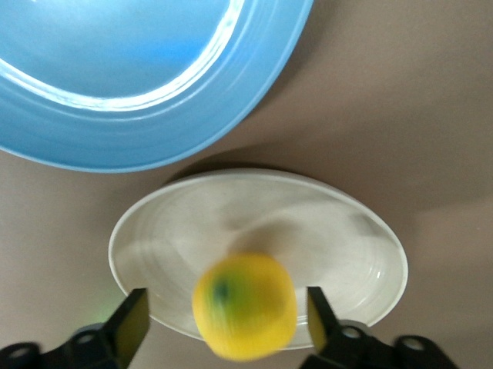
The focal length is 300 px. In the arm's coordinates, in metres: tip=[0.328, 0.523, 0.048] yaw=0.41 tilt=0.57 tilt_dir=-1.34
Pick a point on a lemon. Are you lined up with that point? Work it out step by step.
Lemon: at (245, 307)
Going straight down, the gripper lands at: (229, 290)
Gap right in the picture ≈ 0.009 m
Gap up in the picture ≈ -0.005 m
Picture right, in the arm's axes = (cos(yaw), sin(yaw)) = (cos(0.41), sin(0.41)) = (0.917, 0.399)
Picture up, in the arm's axes = (-sin(yaw), cos(yaw)) = (-0.399, 0.917)
Move = gap right × picture right + gap up × picture up = 0.009 × (0.917, 0.399) + (-0.005) × (-0.399, 0.917) = (0.010, -0.001) m
Goal = tip + move = (0.328, 0.523) + (0.010, -0.001) = (0.338, 0.522) m
Length of the move = √(0.010² + (-0.001)²) = 0.010 m
Lined up (within 0.02 m)? 0.010 < 0.02, so yes
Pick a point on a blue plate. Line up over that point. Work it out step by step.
Blue plate: at (147, 77)
Going straight down, the gripper lands at: (229, 290)
Gap right in the picture ≈ -0.036 m
Gap up in the picture ≈ 0.105 m
Picture right, in the arm's axes = (cos(yaw), sin(yaw)) = (cos(0.41), sin(0.41)) = (0.917, 0.399)
Picture up, in the arm's axes = (-sin(yaw), cos(yaw)) = (-0.399, 0.917)
Move = gap right × picture right + gap up × picture up = -0.036 × (0.917, 0.399) + 0.105 × (-0.399, 0.917) = (-0.075, 0.082) m
Goal = tip + move = (0.328, 0.523) + (-0.075, 0.082) = (0.253, 0.605) m
Length of the move = √((-0.075)² + 0.082²) = 0.111 m
Lined up already (within 0.02 m)? 0.111 ≥ 0.02, so no
